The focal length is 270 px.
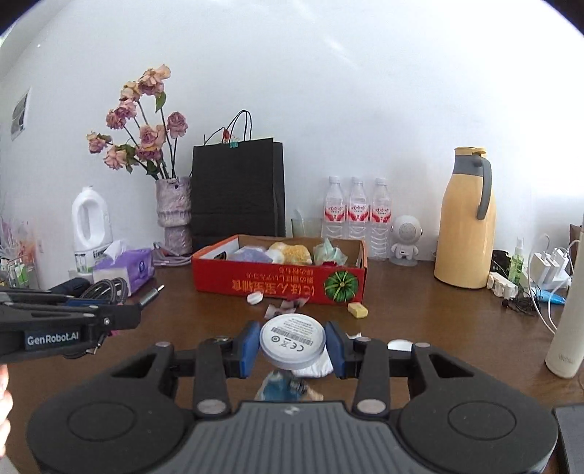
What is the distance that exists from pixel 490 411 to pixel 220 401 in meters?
0.066

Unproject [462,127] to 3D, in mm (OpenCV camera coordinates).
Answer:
(489, -390, 601)

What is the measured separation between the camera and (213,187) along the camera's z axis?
700mm

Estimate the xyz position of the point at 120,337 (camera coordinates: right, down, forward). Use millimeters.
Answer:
(-264, 114, 343)

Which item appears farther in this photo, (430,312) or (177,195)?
(177,195)

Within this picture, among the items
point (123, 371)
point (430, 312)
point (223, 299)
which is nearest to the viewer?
point (123, 371)

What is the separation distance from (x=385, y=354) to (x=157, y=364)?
0.074 m

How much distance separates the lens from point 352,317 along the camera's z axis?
41.9 cm

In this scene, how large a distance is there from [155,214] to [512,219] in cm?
120.5

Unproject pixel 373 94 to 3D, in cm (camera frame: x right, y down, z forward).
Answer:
(22.5, -47.3, 63.5)

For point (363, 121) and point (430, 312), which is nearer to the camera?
point (430, 312)

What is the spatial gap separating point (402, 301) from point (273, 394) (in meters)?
0.327

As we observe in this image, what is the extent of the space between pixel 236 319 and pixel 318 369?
0.597 feet

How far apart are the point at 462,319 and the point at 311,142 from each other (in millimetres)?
592

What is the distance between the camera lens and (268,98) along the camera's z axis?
69.7 centimetres

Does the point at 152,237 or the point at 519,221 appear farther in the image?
the point at 152,237

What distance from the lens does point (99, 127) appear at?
83.5cm

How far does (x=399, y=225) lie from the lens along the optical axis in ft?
2.185

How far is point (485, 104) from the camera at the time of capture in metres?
0.556

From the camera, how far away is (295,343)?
12.5 centimetres

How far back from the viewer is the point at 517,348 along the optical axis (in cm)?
28.6

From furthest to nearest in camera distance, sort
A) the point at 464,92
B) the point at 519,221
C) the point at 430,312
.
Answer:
the point at 519,221, the point at 464,92, the point at 430,312

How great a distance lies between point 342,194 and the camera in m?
0.708
